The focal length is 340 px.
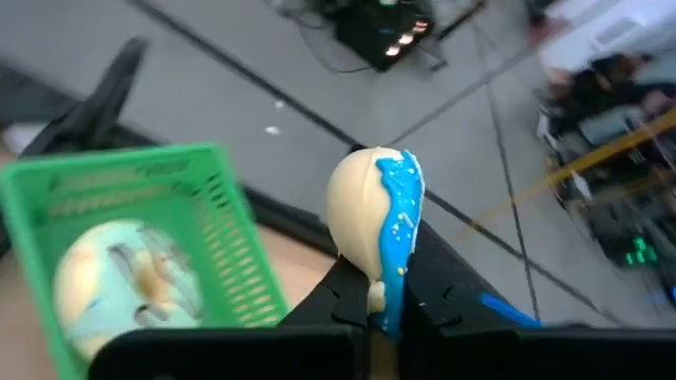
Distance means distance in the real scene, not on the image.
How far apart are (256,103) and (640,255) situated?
13.316 feet

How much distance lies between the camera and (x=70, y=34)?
3.619 feet

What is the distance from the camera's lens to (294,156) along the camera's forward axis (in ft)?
4.969

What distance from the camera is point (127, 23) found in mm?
1252

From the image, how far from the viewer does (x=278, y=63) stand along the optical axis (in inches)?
67.04

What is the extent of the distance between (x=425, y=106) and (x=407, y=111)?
0.275 metres

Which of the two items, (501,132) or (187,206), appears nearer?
(187,206)

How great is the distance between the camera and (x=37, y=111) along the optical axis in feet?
0.680

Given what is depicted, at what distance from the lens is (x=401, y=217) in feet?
0.281

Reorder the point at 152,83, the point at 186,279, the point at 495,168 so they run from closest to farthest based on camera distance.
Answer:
the point at 186,279 → the point at 152,83 → the point at 495,168

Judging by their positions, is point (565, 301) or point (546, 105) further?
point (546, 105)

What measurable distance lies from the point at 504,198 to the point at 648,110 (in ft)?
6.858

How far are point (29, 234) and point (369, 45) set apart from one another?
2.279 metres

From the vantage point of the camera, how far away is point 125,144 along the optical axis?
0.237 meters

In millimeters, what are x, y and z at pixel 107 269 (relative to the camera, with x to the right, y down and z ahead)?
(-116, 38, 168)

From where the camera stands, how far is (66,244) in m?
0.204

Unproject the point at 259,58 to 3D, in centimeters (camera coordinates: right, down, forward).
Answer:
(-38.9, -64.6, 163.1)

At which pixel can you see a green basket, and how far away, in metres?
[158,173], 0.223 metres
